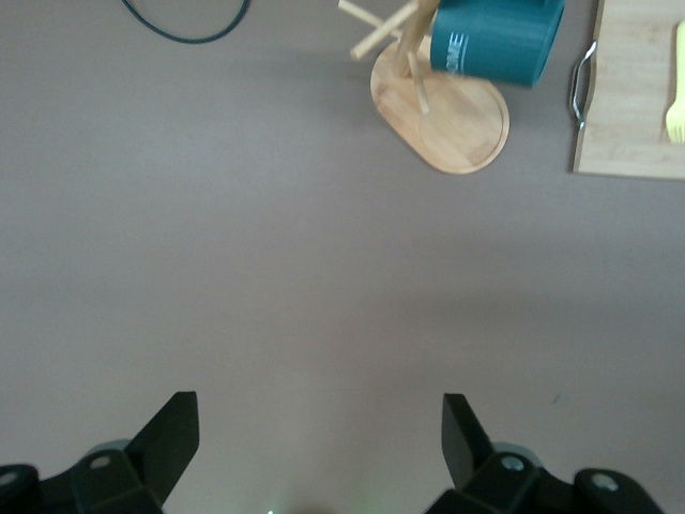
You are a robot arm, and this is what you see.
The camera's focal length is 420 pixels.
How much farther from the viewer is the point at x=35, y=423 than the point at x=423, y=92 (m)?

0.230

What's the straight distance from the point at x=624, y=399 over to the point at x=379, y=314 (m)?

0.425

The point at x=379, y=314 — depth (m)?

0.653

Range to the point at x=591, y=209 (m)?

0.619

